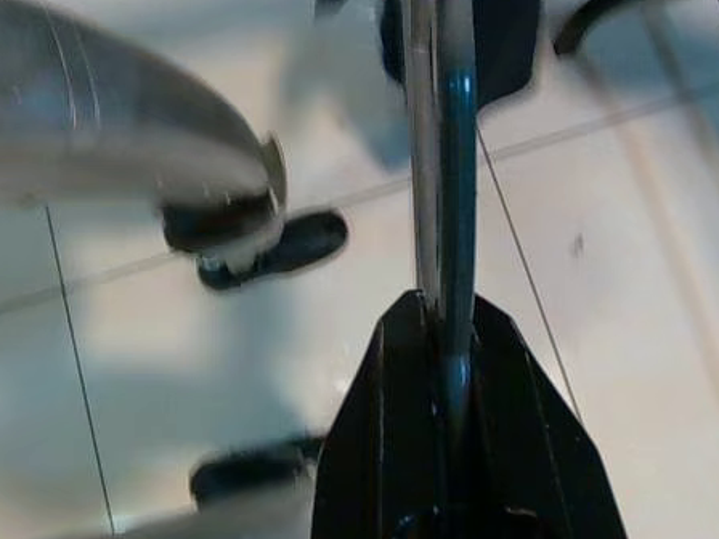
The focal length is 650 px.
From the camera's point of view, is the point at (98,328) more than 40cm away?
Options: No | Yes
Answer:
Yes
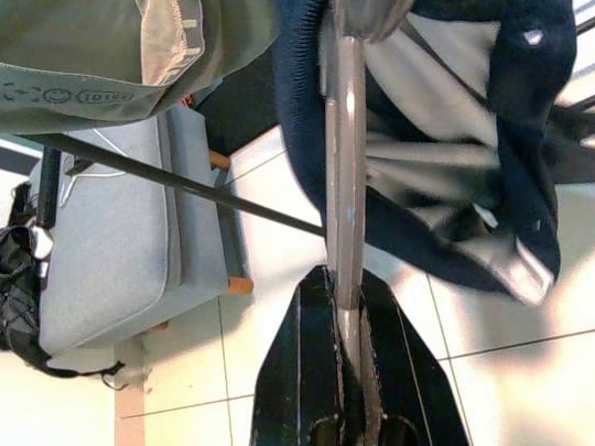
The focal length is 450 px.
From the camera's point of view, is the point at (301,307) more than 6cm away?
Options: No | Yes
Answer:
Yes
